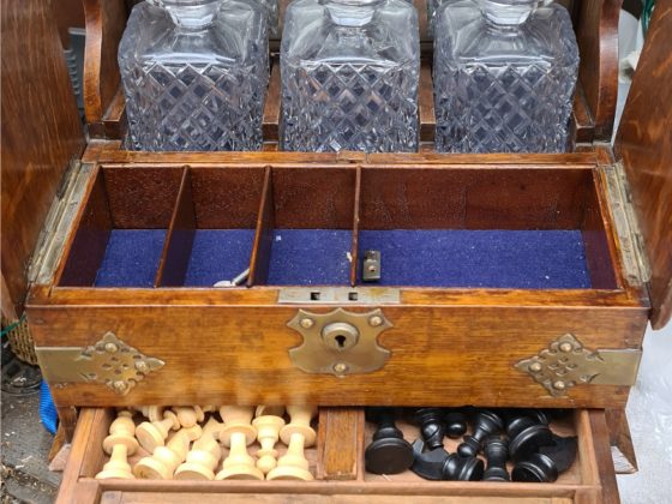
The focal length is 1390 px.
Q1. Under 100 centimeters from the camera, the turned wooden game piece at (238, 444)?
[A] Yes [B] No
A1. A

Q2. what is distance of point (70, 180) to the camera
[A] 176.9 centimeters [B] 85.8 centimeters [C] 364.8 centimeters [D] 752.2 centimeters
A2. B

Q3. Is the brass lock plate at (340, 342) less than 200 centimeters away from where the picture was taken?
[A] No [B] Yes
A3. B

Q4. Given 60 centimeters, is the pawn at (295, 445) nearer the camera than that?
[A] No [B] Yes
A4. A

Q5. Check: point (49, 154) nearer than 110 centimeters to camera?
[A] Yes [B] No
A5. A

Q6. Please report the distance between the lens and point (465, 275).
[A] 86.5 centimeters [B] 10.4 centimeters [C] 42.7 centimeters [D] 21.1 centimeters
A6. A

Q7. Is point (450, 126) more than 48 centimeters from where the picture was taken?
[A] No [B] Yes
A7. B

